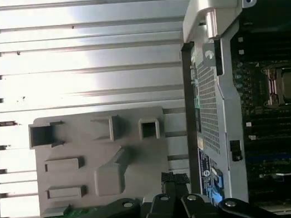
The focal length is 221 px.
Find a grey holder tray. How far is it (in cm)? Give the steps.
Pixel: (95, 146)
Endpoints: (37, 174), (168, 157)
Size in the image = sqrt((168 - 37)**2 + (174 - 157)**2) = 132 px
True size ~ 21.8 cm
Depth = focal length * true size / size in the image = 221 * 21.8 / 132 = 36.5 cm
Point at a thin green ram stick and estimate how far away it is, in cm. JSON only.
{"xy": [67, 214], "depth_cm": 34.3}
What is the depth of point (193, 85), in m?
0.357
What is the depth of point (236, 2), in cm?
21.2
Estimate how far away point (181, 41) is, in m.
0.367
